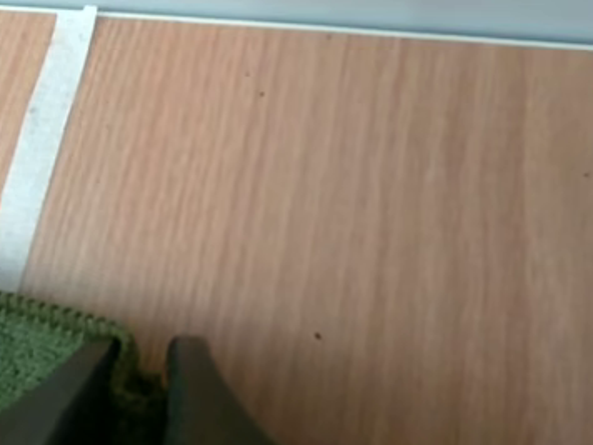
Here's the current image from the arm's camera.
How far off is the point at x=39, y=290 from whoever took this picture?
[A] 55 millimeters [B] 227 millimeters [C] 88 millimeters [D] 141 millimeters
D
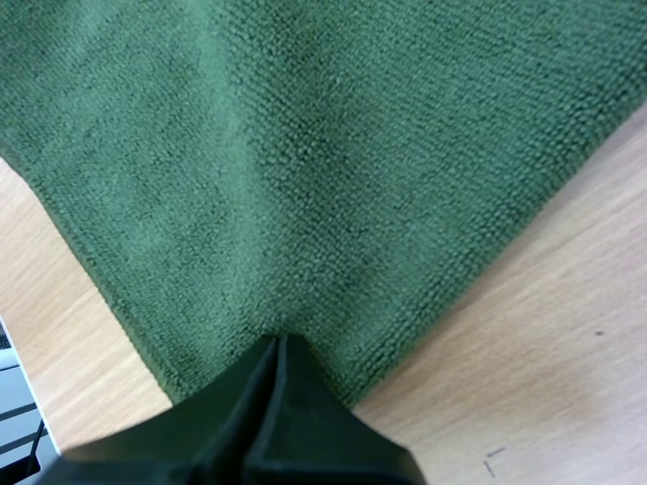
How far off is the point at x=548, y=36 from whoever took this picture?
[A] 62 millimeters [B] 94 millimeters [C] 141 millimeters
B
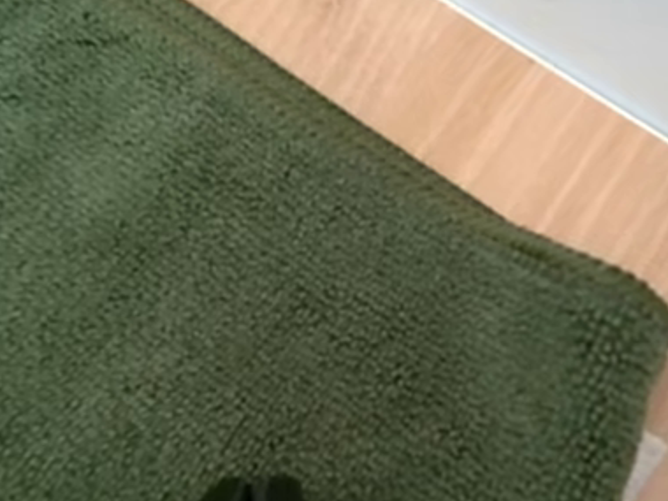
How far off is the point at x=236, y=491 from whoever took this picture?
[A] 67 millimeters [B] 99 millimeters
B
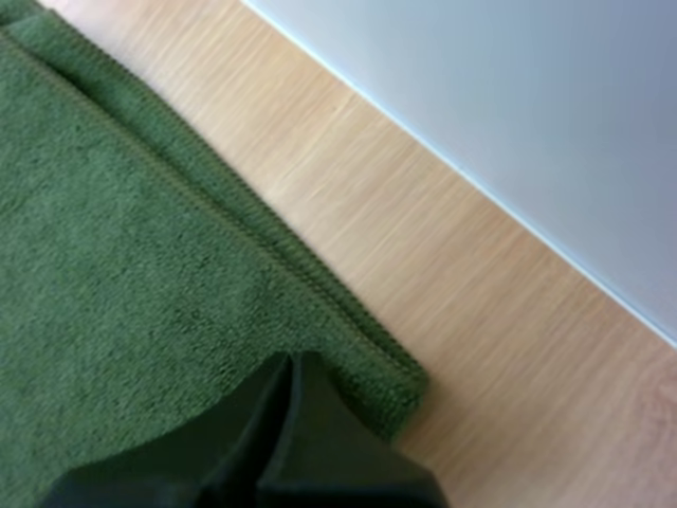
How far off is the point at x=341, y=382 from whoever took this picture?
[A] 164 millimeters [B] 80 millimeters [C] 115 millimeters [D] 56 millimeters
C
